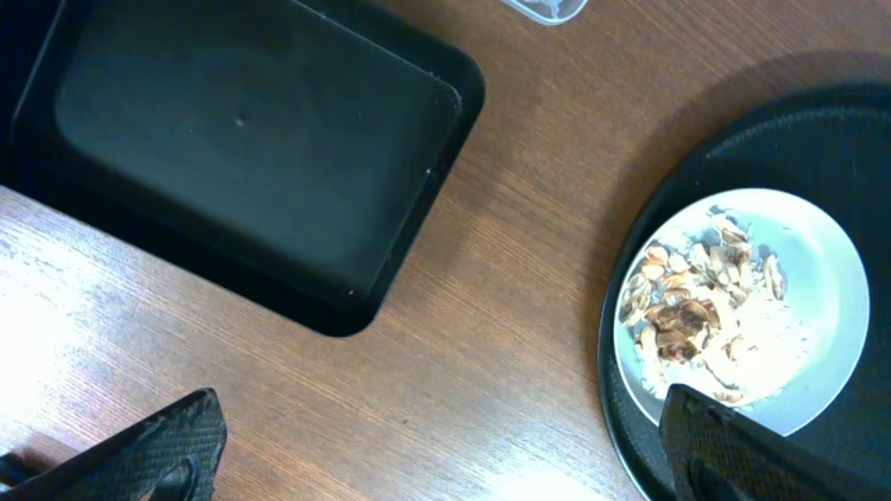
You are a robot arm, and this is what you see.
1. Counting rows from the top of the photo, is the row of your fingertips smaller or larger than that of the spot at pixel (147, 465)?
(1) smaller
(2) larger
(1)
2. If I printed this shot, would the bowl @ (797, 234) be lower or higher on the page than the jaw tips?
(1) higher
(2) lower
(1)
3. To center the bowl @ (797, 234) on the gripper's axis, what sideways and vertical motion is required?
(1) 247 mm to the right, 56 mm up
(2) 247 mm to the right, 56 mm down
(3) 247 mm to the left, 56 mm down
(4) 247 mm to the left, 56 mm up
(2)
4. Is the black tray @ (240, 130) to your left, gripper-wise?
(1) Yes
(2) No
(1)
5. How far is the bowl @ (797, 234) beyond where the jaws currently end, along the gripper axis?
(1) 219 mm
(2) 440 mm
(1)
